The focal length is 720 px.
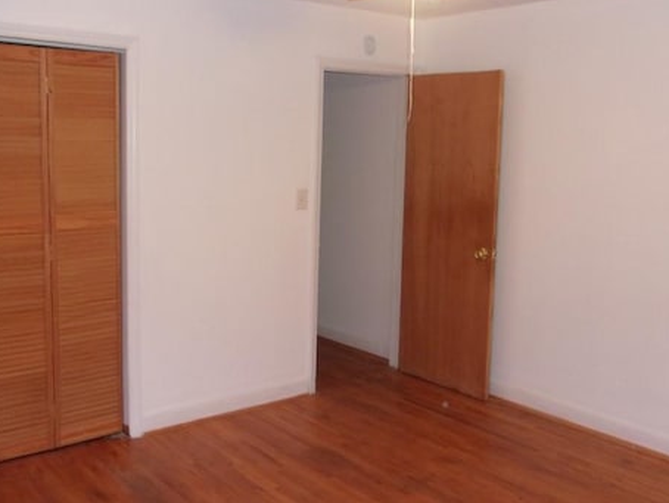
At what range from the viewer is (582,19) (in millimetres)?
3698

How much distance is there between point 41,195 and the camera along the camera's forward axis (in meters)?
3.24

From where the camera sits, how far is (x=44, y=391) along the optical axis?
134 inches

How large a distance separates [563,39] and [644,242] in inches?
45.3

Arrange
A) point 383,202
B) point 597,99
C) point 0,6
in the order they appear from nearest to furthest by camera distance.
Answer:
1. point 0,6
2. point 597,99
3. point 383,202

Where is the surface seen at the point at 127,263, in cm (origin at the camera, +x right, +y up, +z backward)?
(-102, -6, -353)

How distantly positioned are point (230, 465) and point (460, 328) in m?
1.67

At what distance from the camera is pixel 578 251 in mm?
3842

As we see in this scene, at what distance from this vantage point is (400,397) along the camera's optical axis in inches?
170

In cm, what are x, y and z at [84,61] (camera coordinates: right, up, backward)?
(-116, 88, -329)

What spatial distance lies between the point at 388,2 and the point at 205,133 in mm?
1271

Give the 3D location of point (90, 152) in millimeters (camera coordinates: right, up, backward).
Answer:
(-1150, 466, -3362)

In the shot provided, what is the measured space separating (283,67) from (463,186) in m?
1.25

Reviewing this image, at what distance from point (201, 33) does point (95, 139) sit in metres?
0.76

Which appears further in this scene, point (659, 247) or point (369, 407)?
point (369, 407)

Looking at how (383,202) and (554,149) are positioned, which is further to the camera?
(383,202)

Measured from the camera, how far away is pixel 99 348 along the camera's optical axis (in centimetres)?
356

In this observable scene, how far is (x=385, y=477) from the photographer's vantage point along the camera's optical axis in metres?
3.31

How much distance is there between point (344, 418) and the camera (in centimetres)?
399

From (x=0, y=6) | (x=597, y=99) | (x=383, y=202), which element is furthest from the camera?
(x=383, y=202)

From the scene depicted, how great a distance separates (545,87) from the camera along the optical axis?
12.9 ft

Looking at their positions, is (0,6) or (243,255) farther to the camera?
(243,255)

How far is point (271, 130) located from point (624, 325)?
6.87 ft
